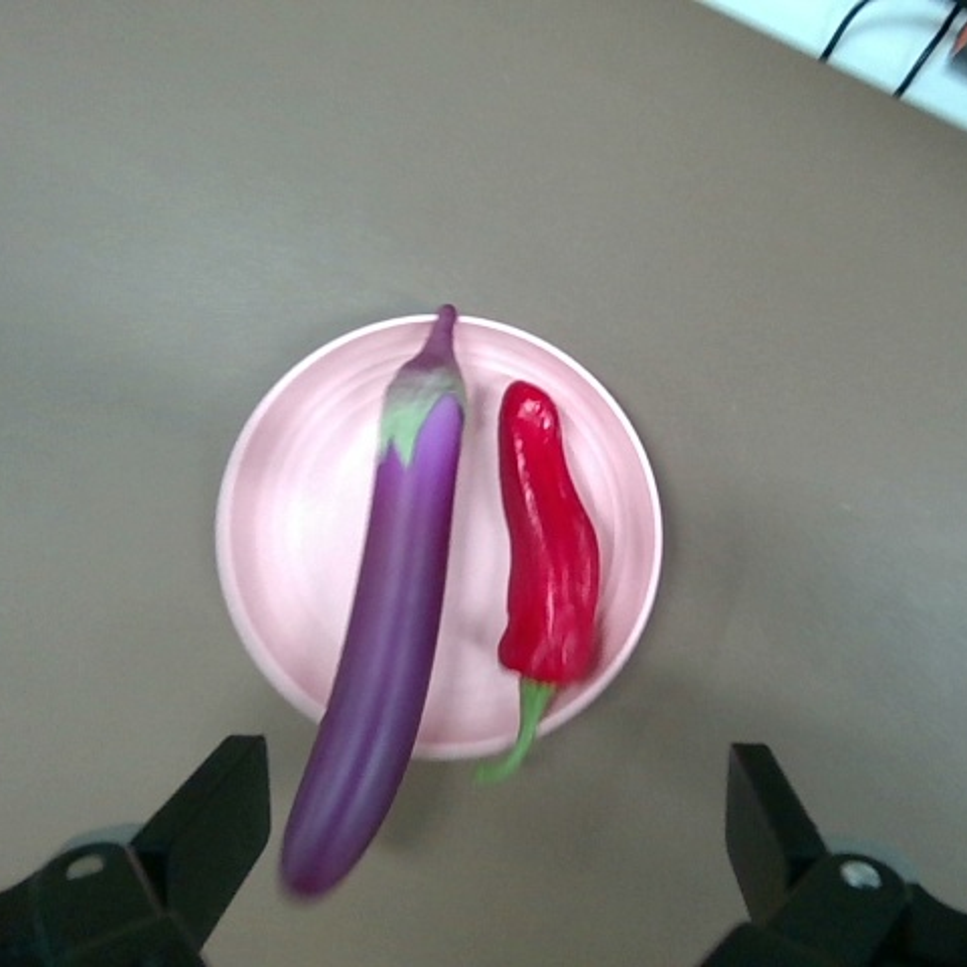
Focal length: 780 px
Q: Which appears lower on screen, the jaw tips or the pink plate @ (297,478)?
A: The jaw tips
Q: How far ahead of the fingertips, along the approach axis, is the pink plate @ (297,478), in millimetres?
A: Around 204 millimeters
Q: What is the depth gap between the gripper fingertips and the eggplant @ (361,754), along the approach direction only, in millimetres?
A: Around 140 millimeters
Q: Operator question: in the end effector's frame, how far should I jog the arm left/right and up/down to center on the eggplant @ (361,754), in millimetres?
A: 64 millimeters to the left, 54 millimeters down
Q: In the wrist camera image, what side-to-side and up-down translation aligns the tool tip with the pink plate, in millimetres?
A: 107 millimeters to the left, 51 millimeters up
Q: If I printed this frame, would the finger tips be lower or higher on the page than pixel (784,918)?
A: Higher
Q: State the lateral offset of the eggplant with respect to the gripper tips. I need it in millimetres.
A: 64 millimeters to the left
